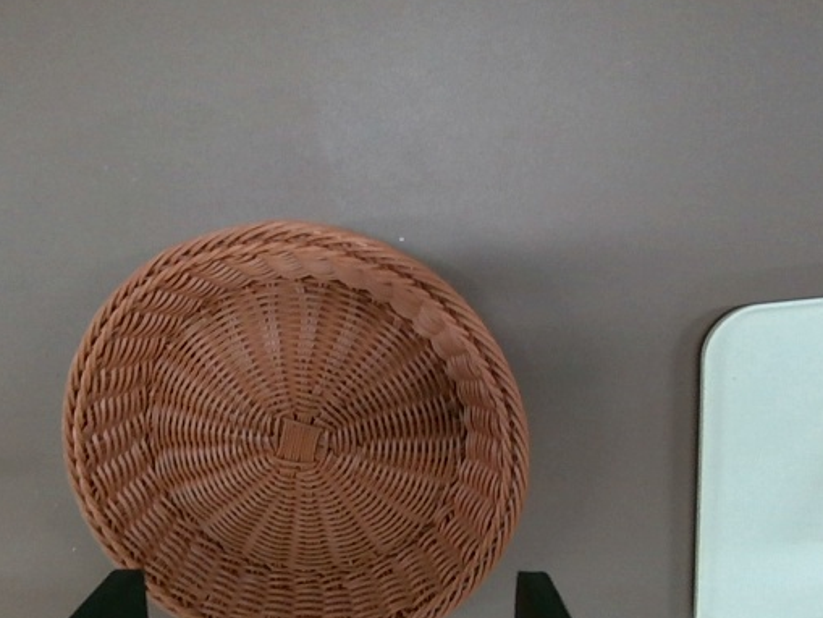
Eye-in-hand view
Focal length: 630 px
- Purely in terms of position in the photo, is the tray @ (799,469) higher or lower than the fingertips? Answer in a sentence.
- In the photo, the tray @ (799,469) appears higher than the fingertips.
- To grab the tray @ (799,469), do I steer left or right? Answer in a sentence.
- I'm going with right.
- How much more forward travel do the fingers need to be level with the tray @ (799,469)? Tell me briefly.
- Approximately 10.3 inches.
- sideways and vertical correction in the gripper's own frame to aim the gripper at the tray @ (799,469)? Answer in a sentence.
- Shift 11.9 inches to the right and 2.2 inches down.
